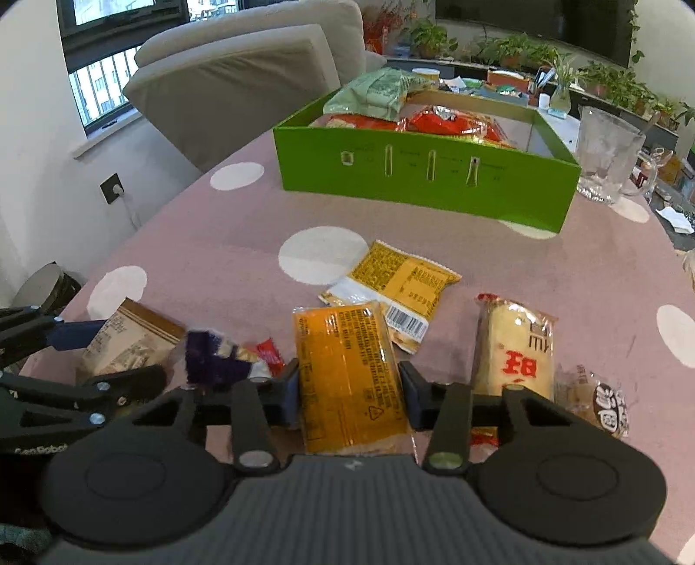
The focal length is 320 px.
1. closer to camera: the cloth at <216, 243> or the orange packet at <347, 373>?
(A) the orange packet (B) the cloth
A
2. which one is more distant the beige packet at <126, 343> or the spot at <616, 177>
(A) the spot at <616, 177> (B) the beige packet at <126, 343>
A
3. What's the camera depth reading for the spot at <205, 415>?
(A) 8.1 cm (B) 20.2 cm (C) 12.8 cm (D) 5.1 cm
A
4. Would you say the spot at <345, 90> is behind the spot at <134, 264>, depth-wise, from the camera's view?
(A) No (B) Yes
B
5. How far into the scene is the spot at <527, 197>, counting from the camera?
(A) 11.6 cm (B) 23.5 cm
B
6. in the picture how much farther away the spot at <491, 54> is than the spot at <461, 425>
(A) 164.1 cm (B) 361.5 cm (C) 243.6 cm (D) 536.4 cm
A
